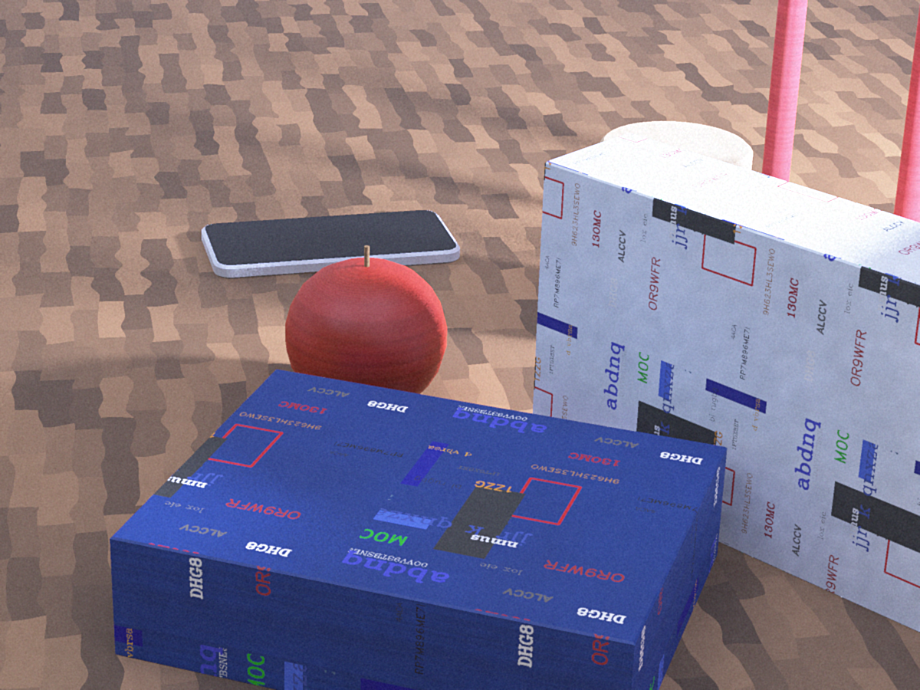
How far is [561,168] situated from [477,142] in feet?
1.578

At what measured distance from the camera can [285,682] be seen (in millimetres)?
784

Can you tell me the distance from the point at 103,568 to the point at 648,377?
0.816ft

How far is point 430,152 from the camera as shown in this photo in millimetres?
1354

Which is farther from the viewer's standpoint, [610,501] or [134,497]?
[134,497]

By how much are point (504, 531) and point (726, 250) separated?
154 mm

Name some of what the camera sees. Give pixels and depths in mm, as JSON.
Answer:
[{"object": "phone", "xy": [326, 242], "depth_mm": 1183}]

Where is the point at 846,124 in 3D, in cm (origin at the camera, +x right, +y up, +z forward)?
(27.0, 15.4, 143.2)

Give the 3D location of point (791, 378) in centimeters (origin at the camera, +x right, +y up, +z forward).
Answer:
(13.6, -1.4, 84.5)

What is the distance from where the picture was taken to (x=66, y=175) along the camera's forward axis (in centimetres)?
129.6

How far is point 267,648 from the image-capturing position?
2.561 feet

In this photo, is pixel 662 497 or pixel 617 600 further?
pixel 662 497

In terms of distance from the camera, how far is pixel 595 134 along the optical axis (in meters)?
1.397

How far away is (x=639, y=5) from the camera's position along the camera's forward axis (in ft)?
5.576

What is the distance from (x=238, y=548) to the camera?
77.9 centimetres

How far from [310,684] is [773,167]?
0.518 meters

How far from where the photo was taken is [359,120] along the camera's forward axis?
140.9cm
